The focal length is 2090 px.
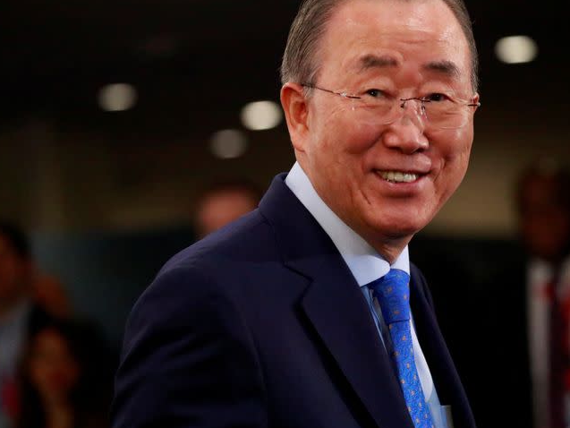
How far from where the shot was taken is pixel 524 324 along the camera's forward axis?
732cm

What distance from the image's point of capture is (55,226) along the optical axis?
44.8ft

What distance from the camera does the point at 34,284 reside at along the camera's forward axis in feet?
35.1

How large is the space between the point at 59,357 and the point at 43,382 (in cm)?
14

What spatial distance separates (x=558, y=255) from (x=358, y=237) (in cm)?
475

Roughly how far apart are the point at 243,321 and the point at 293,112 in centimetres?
57

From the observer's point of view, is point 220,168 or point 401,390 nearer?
point 401,390

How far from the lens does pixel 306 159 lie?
2.75 metres

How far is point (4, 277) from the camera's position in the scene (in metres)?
9.19

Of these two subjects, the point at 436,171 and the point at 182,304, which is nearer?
the point at 182,304

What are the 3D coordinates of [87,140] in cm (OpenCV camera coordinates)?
(-129, -48, 1366)

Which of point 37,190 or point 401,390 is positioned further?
point 37,190

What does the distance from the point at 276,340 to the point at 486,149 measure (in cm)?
1134

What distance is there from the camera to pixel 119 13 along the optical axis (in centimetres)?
965

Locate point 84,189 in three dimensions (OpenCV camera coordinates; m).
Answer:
(-1.33, -0.16, 13.86)

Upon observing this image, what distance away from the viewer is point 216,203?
6514 millimetres

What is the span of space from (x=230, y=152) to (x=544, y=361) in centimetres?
667

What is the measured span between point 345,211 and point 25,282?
6712 millimetres

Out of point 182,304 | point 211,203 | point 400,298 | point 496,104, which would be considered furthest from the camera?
point 496,104

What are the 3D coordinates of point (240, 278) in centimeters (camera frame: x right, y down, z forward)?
(-5, 7, 239)

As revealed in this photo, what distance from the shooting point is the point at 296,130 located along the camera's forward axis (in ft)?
9.20

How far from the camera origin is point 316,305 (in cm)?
249

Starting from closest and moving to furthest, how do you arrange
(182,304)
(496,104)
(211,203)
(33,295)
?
(182,304), (211,203), (33,295), (496,104)
